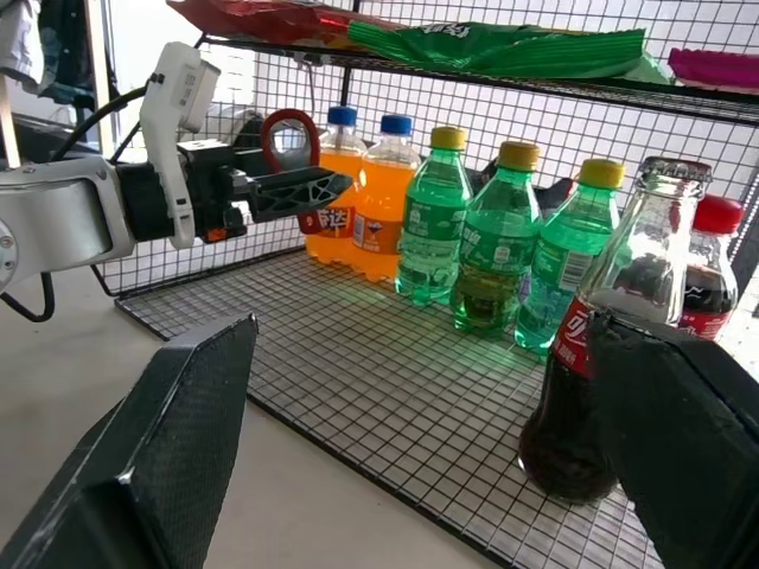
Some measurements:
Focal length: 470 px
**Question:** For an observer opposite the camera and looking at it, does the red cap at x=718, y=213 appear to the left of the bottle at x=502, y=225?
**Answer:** yes

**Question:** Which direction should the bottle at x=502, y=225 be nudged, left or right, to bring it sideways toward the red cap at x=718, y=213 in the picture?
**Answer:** right

